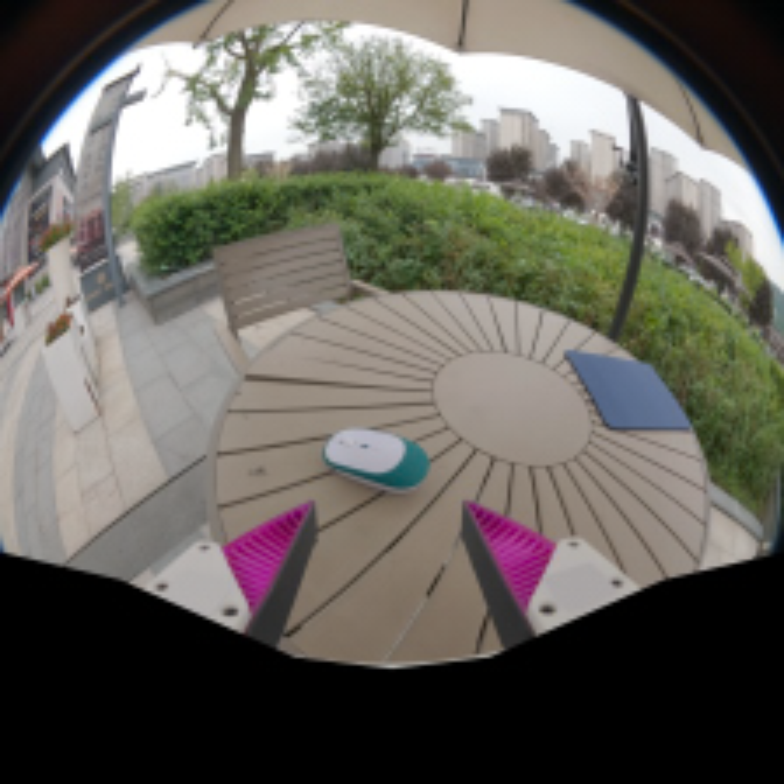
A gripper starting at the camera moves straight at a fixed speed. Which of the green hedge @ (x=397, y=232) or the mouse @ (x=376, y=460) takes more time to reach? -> the green hedge
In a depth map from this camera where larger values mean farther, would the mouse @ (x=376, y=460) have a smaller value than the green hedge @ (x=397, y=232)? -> yes
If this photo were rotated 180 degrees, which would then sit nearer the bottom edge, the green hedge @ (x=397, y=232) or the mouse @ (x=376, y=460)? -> the green hedge
